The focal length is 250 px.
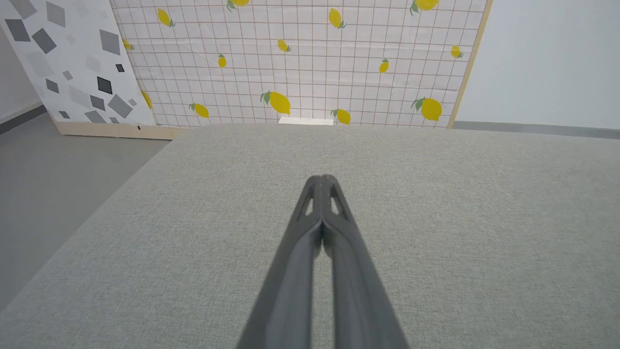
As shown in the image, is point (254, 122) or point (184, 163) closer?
point (184, 163)

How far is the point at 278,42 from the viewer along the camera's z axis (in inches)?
33.06

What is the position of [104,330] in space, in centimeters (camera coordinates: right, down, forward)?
(-17.5, 13.3, 20.4)

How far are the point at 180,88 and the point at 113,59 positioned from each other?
27.2 cm

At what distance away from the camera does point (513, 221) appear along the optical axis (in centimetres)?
27.1

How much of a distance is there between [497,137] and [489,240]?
0.932 feet

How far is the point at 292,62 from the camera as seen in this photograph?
2.875ft

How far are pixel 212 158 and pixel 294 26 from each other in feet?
2.071

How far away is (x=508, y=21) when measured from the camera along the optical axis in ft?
2.879

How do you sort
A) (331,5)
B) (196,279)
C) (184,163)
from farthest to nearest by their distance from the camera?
(331,5) → (184,163) → (196,279)

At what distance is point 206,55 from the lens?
88.9 cm

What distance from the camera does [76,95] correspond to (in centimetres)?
105.1

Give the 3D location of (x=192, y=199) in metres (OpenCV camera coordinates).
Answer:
(-0.152, 0.032, 0.320)

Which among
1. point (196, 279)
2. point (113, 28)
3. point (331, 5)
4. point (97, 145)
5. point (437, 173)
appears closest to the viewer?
point (196, 279)

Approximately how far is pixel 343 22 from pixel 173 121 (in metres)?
0.824

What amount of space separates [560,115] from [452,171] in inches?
48.68

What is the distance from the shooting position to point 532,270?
22.7cm

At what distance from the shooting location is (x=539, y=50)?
92.6cm

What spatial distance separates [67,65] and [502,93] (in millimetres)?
1863

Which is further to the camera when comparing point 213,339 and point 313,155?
point 313,155

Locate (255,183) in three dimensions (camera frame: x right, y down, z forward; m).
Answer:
(-0.074, 0.012, 0.335)

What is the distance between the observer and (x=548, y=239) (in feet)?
0.826

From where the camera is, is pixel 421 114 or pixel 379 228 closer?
pixel 379 228
